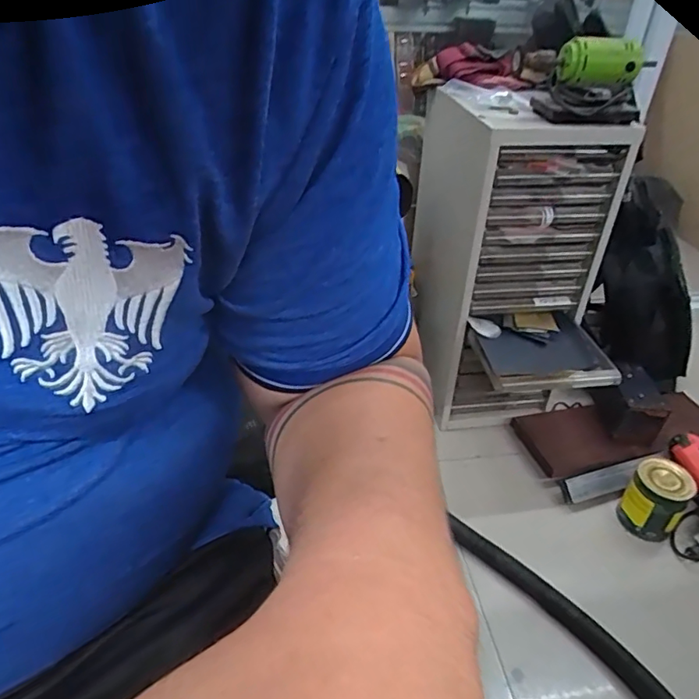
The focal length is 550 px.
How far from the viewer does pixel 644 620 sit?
3.560 feet

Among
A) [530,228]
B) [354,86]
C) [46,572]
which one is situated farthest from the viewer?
[530,228]

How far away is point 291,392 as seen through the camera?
1.065 ft

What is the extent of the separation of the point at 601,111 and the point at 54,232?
93.5 centimetres

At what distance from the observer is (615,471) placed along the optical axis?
1.153 m

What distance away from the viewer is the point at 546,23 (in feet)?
3.402

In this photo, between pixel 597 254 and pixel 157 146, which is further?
pixel 597 254

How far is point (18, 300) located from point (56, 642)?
7.22 inches

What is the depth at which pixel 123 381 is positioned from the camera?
23.0 cm

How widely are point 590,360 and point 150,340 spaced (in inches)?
39.01

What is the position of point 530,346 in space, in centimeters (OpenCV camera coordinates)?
(38.3, -0.6, 115.9)

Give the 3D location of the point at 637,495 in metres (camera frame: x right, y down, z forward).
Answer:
(0.581, 0.295, 1.100)

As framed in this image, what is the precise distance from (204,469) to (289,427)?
0.086 metres

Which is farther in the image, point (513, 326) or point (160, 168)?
point (513, 326)

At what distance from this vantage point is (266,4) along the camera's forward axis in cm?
18.2

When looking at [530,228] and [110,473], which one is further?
[530,228]

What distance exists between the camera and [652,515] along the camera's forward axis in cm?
108.8

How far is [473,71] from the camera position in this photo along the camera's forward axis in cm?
114.9

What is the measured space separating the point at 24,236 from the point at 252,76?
0.313ft

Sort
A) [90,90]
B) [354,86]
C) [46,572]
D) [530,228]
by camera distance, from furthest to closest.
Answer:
[530,228]
[46,572]
[354,86]
[90,90]

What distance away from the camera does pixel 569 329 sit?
44.25 inches

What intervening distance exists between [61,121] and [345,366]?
18.0cm

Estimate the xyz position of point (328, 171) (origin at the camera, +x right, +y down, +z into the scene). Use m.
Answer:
(-0.008, -0.071, 0.216)
